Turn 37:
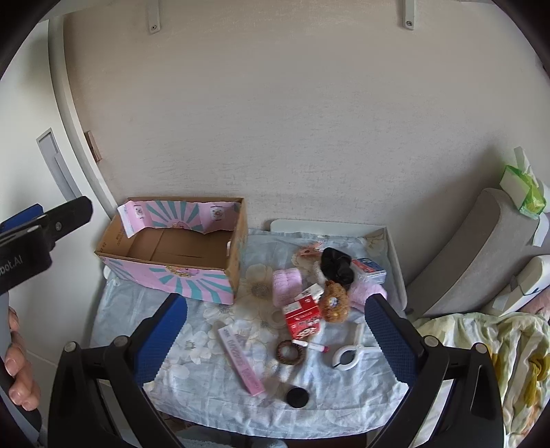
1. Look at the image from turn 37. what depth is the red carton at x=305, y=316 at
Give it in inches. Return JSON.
{"answer_in": 10.5}
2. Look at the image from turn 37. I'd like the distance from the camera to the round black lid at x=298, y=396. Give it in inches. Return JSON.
{"answer_in": 9.3}
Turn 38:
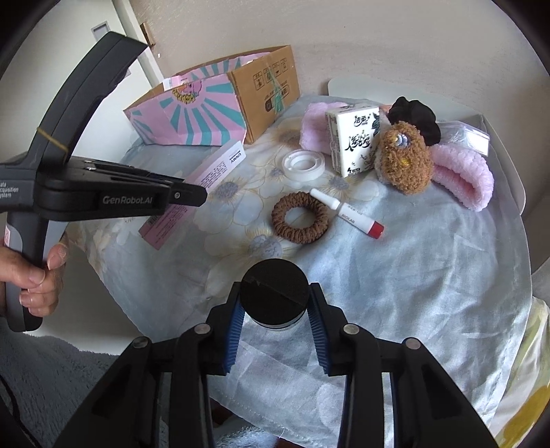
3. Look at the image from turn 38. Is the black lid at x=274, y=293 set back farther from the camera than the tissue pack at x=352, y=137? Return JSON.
{"answer": false}
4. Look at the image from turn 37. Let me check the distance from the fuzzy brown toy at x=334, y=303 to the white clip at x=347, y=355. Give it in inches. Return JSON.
{"answer_in": 3.7}
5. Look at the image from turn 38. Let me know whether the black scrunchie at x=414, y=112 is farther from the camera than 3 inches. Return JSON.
{"answer": true}
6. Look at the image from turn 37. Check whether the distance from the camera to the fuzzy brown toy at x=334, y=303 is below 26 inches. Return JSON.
{"answer": true}
